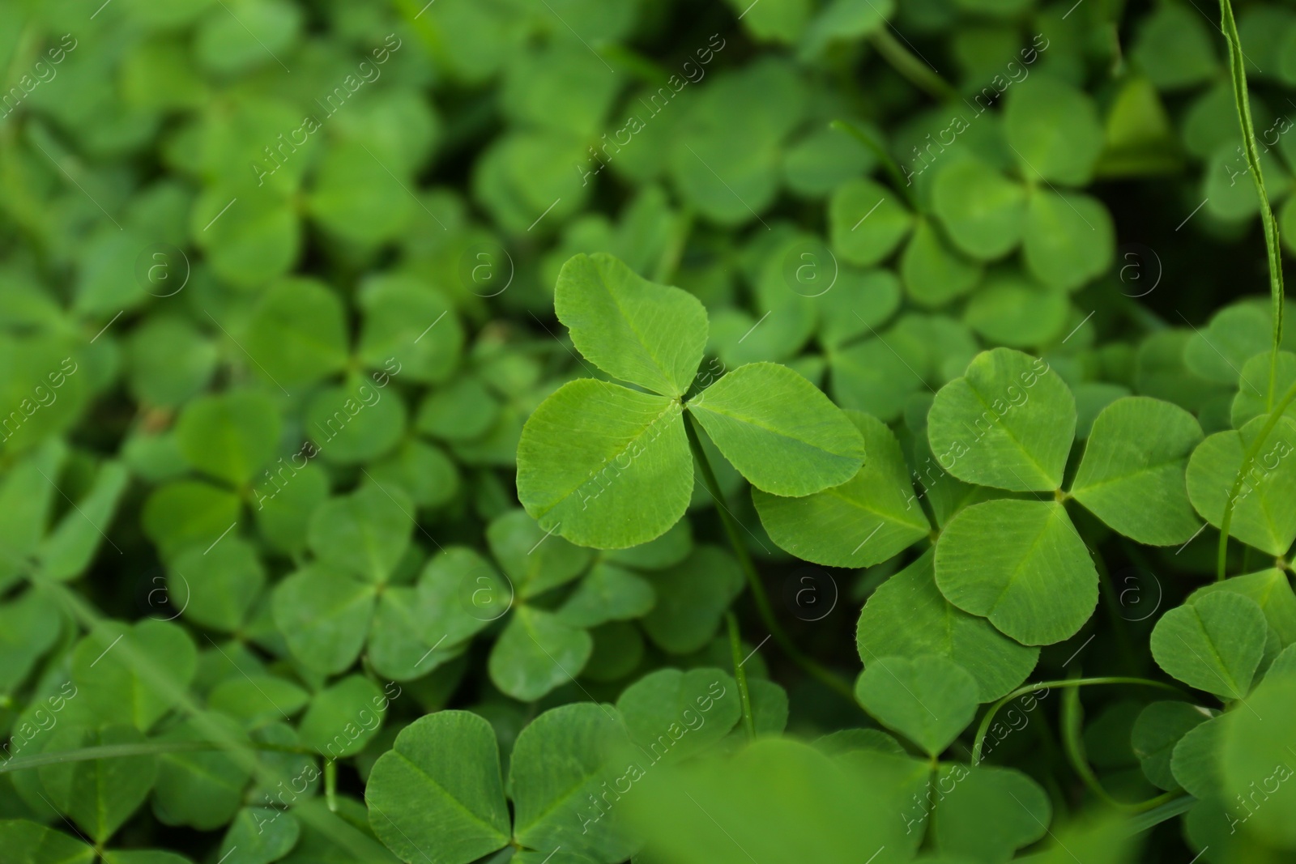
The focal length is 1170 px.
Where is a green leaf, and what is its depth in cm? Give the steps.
Location: (852, 509)
Endpoints: (777, 543), (910, 481)
Size in pixels = sqrt((910 - 777)**2 + (543 - 481)**2) = 147 px
Real size ~ 1.5 cm
Depth = focal length * real size / size in pixels = 1170 * 1.5 / 147 = 11.9 cm
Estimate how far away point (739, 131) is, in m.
0.171
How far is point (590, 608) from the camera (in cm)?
13.6
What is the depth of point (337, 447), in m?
0.155
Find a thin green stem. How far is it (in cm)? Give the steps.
Location: (755, 578)
Endpoints: (684, 425), (855, 705)
Size in pixels = sqrt((855 - 684)**2 + (705 - 425)**2) = 328 px
Real size ~ 3.7 cm
Depth = focal length * real size / size in pixels = 1170 * 3.7 / 328 = 13.2 cm
